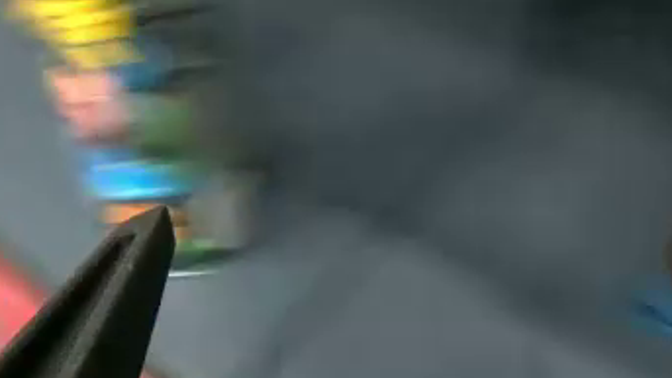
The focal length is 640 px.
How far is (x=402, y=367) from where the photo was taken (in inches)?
10.27

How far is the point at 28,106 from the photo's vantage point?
15.89 inches

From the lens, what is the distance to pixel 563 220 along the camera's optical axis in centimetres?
31.7

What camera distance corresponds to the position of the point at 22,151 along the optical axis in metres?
0.374

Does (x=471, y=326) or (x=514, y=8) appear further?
(x=514, y=8)

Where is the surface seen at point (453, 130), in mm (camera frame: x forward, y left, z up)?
(371, -69, 33)

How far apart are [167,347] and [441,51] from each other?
247 millimetres

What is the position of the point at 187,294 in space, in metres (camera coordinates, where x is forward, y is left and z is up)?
(0.295, 0.068, -0.049)

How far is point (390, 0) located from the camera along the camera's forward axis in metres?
0.427

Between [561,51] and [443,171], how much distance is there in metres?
0.095

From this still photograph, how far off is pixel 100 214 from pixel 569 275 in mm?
235

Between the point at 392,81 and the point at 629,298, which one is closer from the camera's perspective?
the point at 629,298

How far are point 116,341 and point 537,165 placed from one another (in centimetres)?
29.3

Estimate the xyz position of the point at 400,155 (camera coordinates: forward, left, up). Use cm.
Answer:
(35.8, -3.7, 1.8)

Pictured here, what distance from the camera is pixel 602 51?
0.341 metres

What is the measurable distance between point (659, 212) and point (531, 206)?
66mm

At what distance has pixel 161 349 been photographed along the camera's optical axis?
0.273 metres

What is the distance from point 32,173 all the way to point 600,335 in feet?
0.997

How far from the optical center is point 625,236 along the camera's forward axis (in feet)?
1.007

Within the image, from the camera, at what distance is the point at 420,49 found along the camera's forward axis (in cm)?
41.8

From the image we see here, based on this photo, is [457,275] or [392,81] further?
[392,81]
